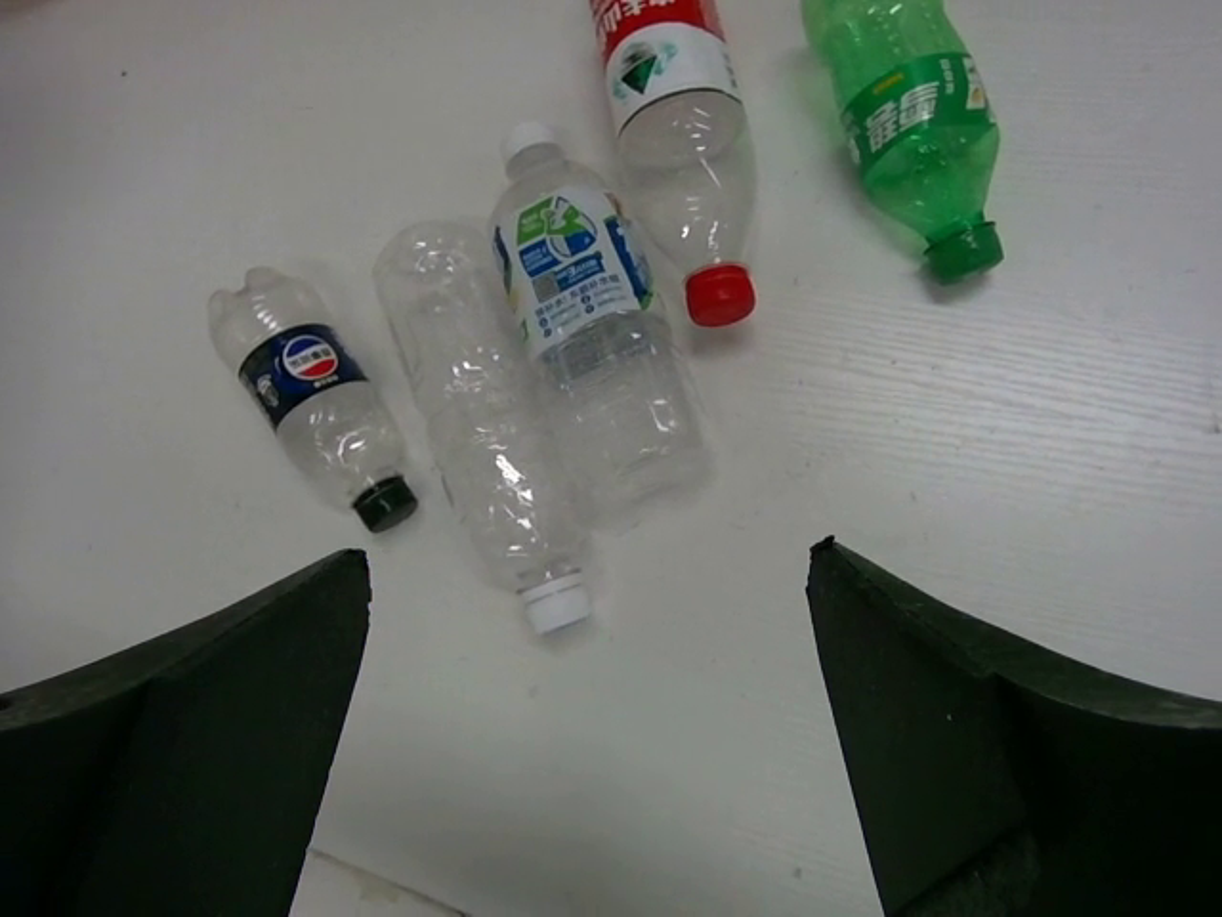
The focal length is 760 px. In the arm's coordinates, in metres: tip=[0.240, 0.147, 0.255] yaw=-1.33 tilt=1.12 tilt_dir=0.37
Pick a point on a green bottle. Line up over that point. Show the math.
Green bottle: at (909, 90)
Where the gripper would land: (731, 605)
Error right in the image: about 0.095 m
Error up in the image: about 0.209 m
Image right, in the arm's axes = (cos(yaw), sin(yaw)) = (cos(-1.33), sin(-1.33)) = (0.238, -0.971)
Image up, in the arm's axes = (-sin(yaw), cos(yaw)) = (0.971, 0.238)
Move = error right * image right + error up * image up = 0.095 * (0.238, -0.971) + 0.209 * (0.971, 0.238) = (0.226, -0.043) m
New position = tip + move = (0.240, 0.147) + (0.226, -0.043) = (0.466, 0.104) m
Distance to move = sqrt(0.226^2 + (-0.043)^2) = 0.230 m
Lined up to begin with (within 0.02 m)? 0.230 >= 0.02, so no
